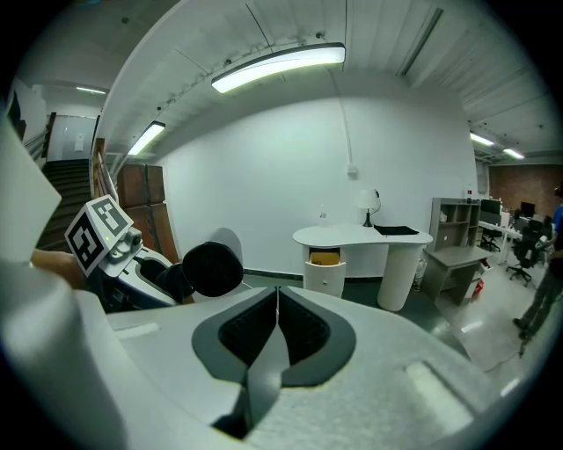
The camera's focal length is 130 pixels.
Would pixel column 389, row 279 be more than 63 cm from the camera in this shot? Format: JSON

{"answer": true}

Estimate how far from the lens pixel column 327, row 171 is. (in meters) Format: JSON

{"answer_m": 1.283}

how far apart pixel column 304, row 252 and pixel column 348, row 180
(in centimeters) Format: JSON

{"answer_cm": 85.7}

